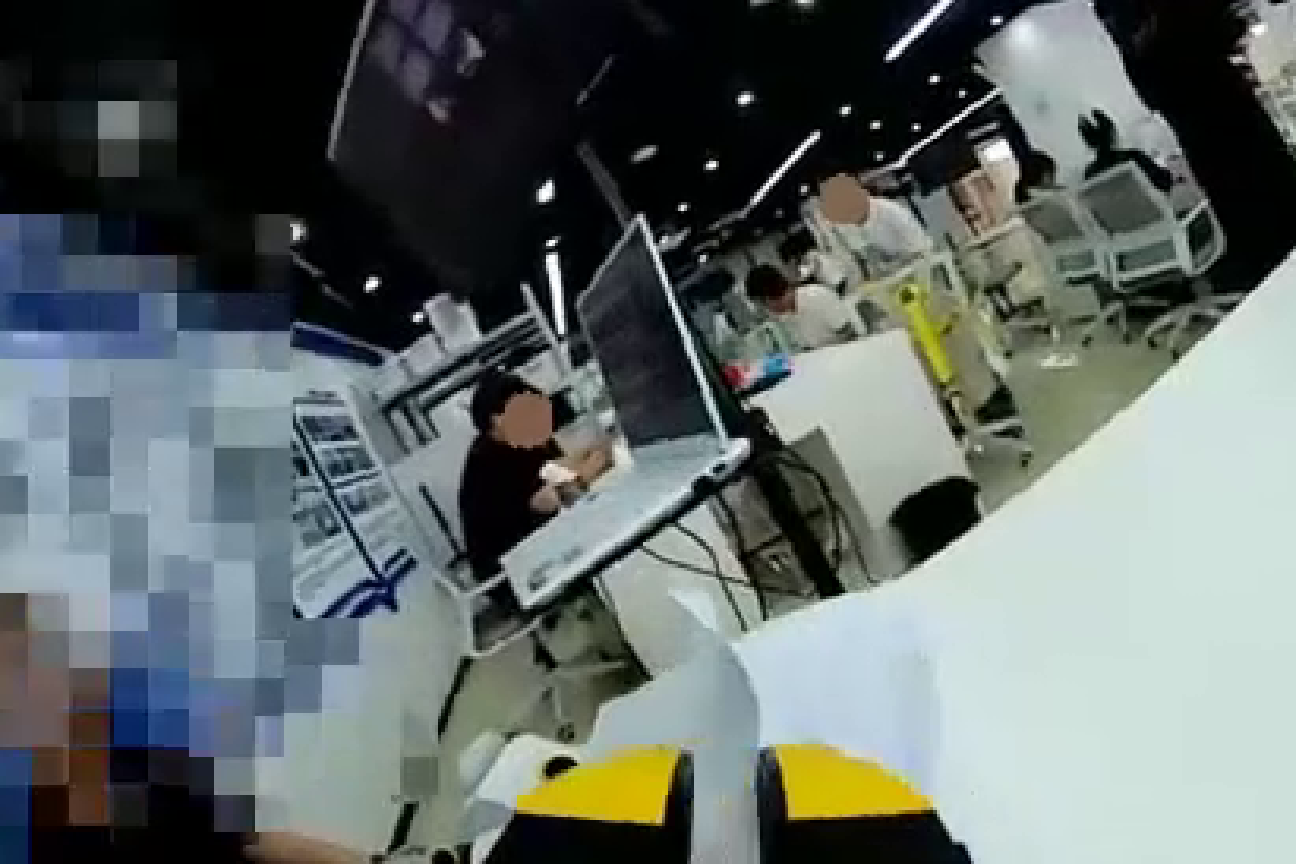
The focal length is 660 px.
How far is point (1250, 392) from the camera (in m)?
0.459
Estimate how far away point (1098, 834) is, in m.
0.216
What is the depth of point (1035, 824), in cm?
24.2
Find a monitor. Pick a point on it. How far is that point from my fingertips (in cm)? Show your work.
Where the fingertips would meet: at (777, 720), depth ~ 12.8 cm
Monitor: at (632, 313), depth ~ 72.8 cm
Ahead = object depth - fingertip depth = 72.8 - 12.8 = 60.0 cm
Right of the fingertips ~ -11.2 cm
Down from the fingertips ~ -20.8 cm
Total distance = sqrt(ahead**2 + right**2 + down**2) = sqrt(60.0**2 + (-11.2)**2 + (-20.8)**2) = 64.5 cm
